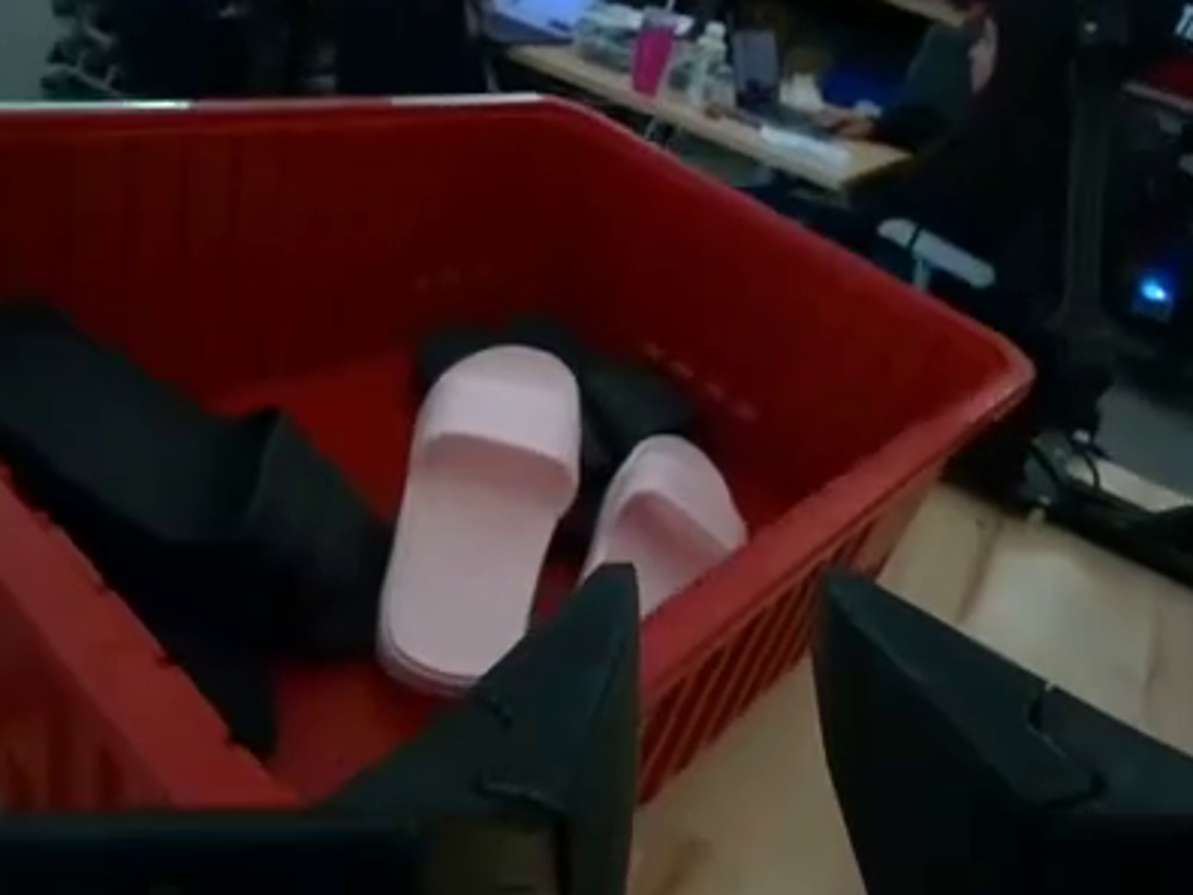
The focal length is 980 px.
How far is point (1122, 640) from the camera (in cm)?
74.8
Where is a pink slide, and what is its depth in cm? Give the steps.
Location: (495, 441)
Endpoints: (403, 505), (550, 535)
Size in the image = √((550 − 403)² + (535 − 505)²) = 150 px
Actual size ≈ 8.7 cm
Distance from the camera = focal length × actual size ÷ size in the image = 980 × 8.7 ÷ 150 = 56.8 cm
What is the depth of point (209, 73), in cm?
259.7
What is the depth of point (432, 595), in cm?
51.8
